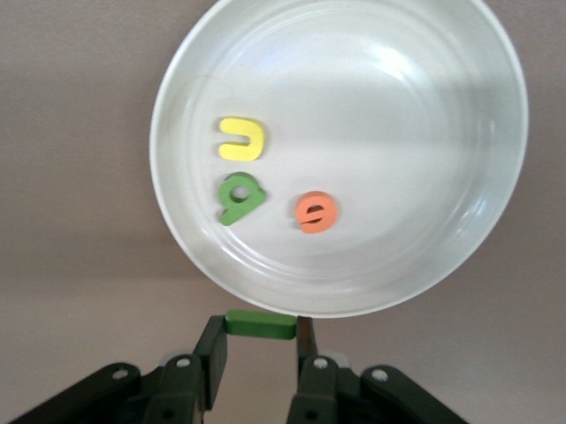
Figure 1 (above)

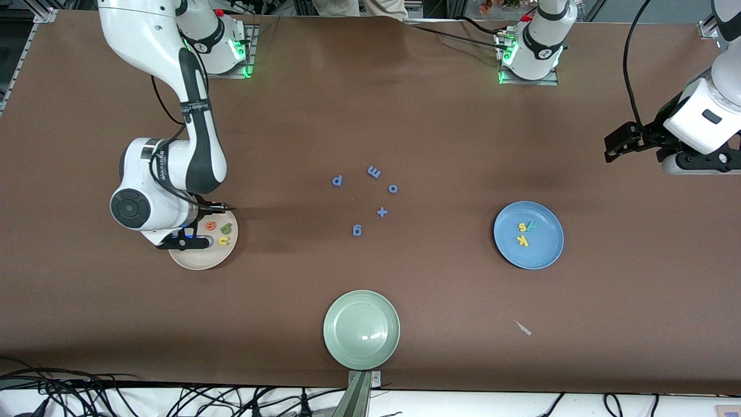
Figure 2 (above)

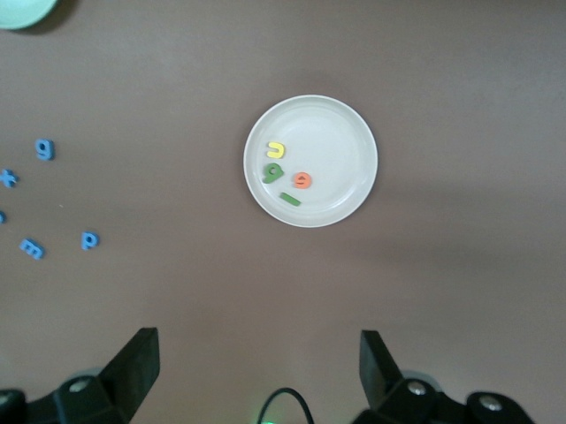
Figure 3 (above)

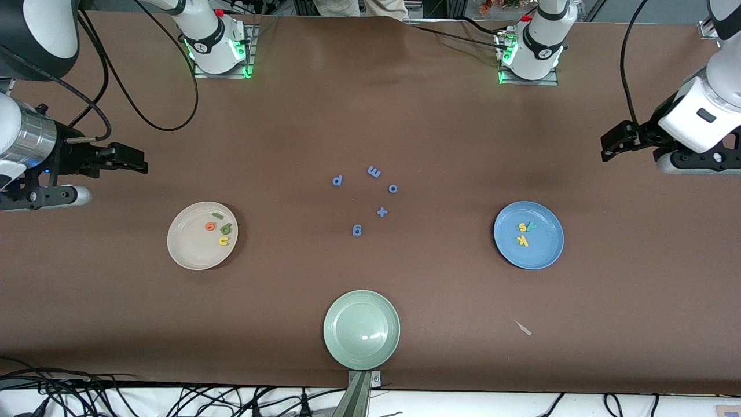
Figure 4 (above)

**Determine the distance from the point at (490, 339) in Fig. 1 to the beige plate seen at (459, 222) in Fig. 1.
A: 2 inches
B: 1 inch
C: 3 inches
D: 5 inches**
D

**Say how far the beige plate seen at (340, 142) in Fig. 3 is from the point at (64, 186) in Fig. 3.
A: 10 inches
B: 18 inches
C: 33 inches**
B

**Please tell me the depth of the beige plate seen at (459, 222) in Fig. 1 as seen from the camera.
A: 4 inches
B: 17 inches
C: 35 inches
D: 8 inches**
D

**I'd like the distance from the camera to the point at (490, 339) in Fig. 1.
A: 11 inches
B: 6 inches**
A

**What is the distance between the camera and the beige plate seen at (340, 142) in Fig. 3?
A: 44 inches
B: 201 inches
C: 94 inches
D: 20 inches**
D

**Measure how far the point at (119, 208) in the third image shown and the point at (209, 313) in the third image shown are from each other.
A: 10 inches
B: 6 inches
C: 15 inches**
A

